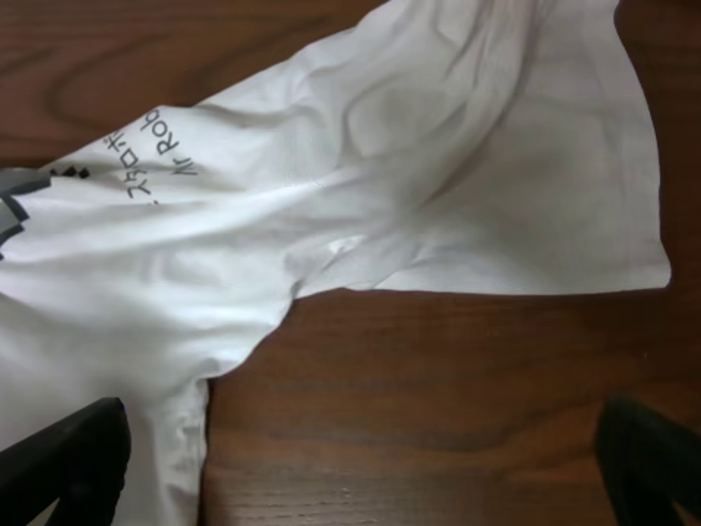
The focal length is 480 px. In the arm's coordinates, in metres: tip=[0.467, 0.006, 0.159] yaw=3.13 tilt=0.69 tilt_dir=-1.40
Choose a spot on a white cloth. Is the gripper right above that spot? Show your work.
White cloth: pixel (428, 159)
Going straight down, the gripper lands at: (403, 403)
Error right in the picture ≈ 0.017 m
Error up in the picture ≈ 0.140 m
Picture right, in the arm's axes = (cos(yaw), sin(yaw)) = (cos(3.13), sin(3.13)) = (-1.000, 0.012)
Picture up, in the arm's axes = (-sin(yaw), cos(yaw)) = (-0.012, -1.000)
Move = error right × picture right + error up × picture up = 0.017 × (-1.000, 0.012) + 0.140 × (-0.012, -1.000) = (-0.019, -0.140) m
Goal = tip + move = (0.467, 0.006) + (-0.019, -0.140) = (0.448, -0.134) m
Distance to move = √((-0.019)² + (-0.140)²) = 0.141 m
Lined up (within 0.02 m)? 0.141 ≥ 0.02, so no
